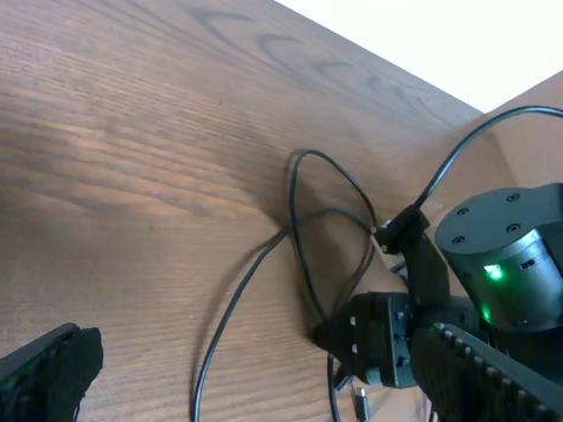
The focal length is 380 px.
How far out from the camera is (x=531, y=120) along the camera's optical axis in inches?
38.29

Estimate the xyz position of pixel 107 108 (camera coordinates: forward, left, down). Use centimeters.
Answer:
(30.6, 14.4, -8.5)

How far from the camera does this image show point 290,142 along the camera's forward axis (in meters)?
0.447

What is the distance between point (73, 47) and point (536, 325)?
377mm

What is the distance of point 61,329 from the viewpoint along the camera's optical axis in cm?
8.3

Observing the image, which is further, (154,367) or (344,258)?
(344,258)

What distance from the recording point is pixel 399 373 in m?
0.266

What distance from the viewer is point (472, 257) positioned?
7.91 inches

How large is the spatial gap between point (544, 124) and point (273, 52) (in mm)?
790

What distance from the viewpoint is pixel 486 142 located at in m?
0.949

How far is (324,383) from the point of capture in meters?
0.343

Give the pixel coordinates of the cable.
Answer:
(291, 201)

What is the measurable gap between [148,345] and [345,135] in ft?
1.258

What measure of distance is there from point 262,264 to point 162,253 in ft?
0.317

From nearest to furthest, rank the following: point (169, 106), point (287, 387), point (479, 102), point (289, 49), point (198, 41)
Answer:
1. point (287, 387)
2. point (169, 106)
3. point (198, 41)
4. point (289, 49)
5. point (479, 102)

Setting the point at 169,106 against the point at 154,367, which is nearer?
the point at 154,367

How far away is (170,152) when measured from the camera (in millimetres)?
330

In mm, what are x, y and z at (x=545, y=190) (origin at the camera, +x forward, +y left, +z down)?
(205, -138, -11)
